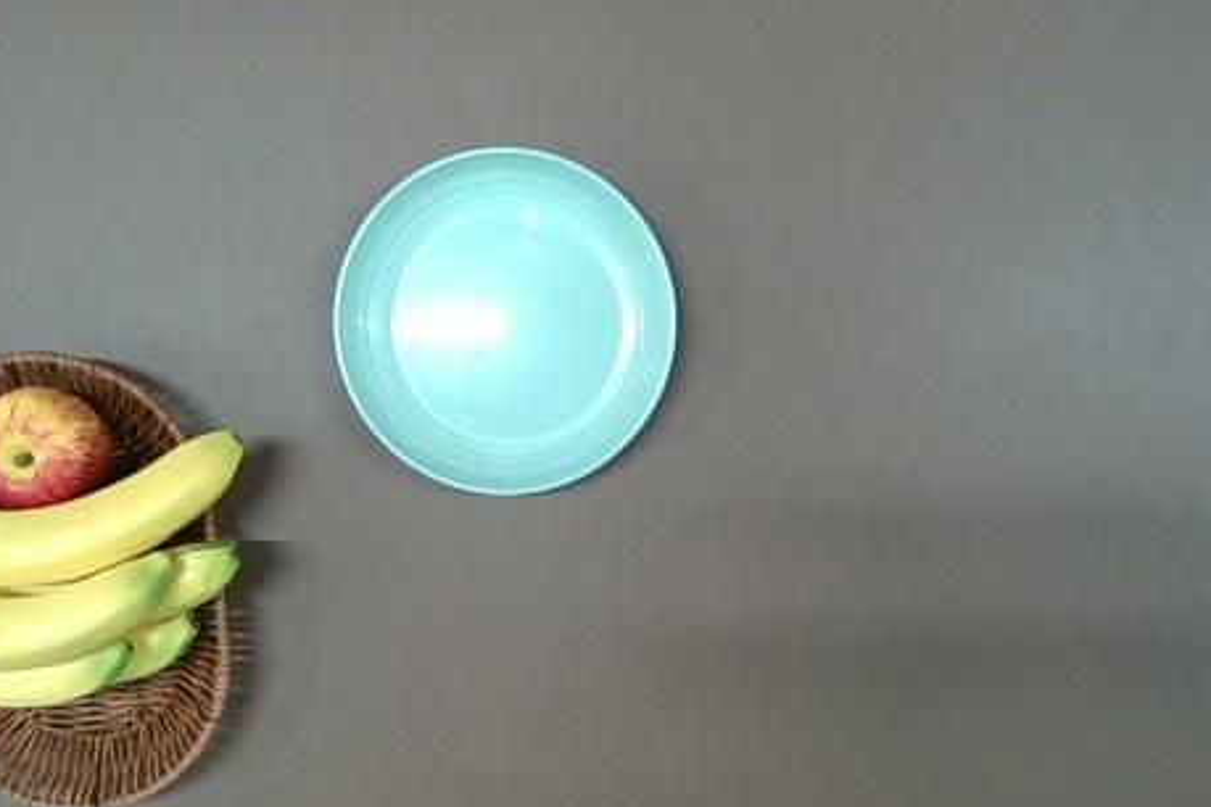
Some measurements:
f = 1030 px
[request] The plate at x=502, y=286 width?
[1] 7.8 in
[2] 34.0 in
[3] 16.3 in
[reply] 1
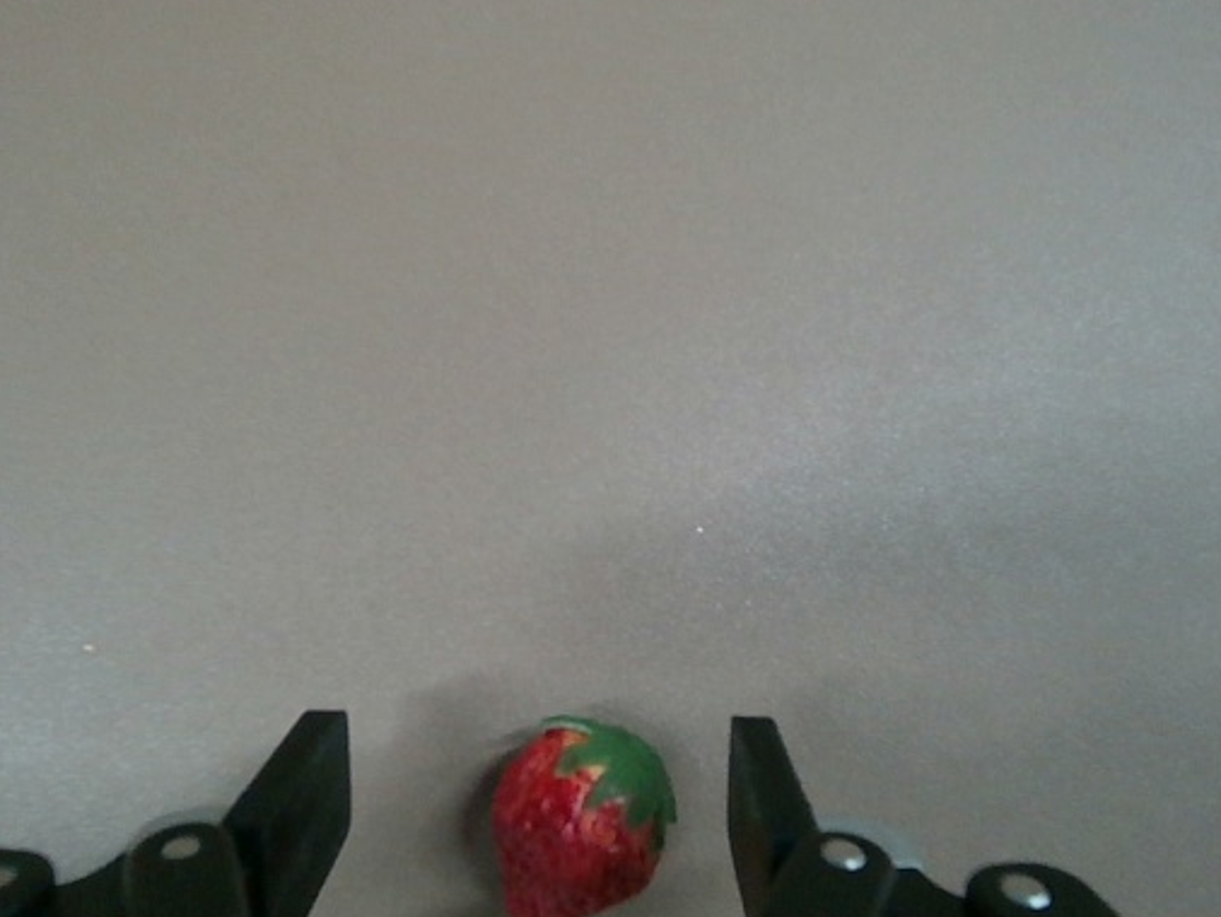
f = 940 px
[request] The strawberry width?
[1] 1.3 in
[2] 2.4 in
[reply] 1
